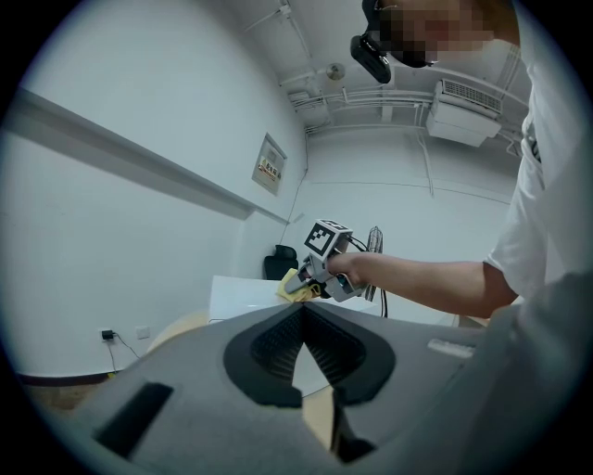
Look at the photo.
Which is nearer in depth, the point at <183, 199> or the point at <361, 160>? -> The point at <183, 199>.
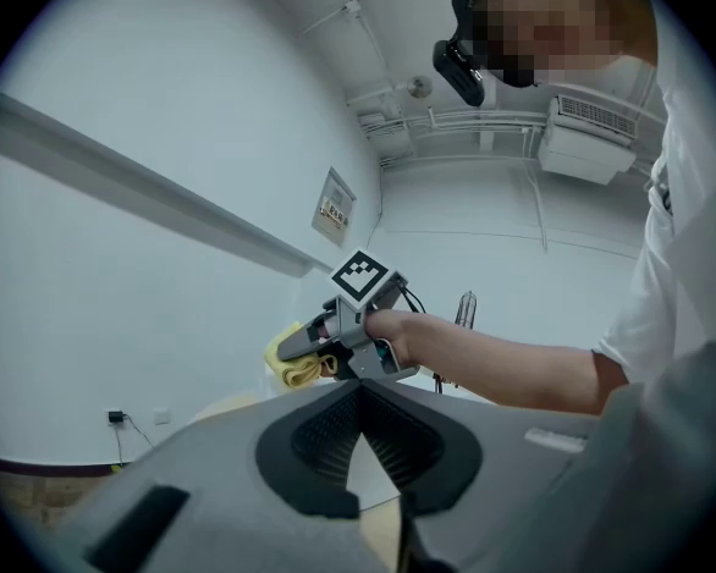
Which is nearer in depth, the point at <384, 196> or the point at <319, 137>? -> The point at <319, 137>.
